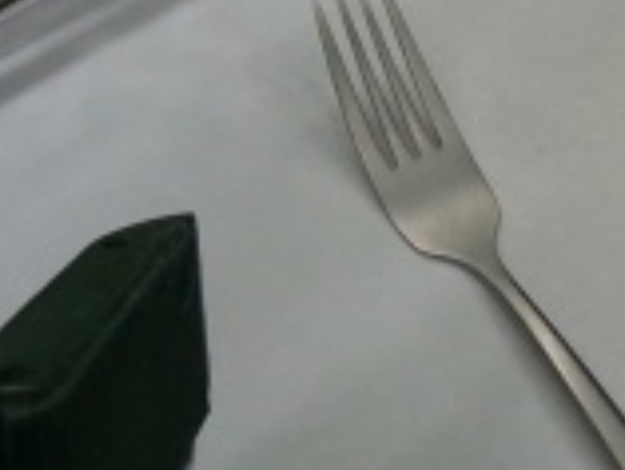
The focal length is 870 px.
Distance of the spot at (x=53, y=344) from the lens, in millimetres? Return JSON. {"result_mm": 75}
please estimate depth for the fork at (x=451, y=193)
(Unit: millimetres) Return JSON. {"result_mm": 188}
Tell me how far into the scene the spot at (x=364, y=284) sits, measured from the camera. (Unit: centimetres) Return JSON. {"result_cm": 17.9}
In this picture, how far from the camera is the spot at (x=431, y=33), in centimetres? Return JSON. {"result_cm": 21.1}
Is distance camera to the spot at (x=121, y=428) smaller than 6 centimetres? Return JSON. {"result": false}
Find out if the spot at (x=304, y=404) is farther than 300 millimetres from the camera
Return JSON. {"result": false}
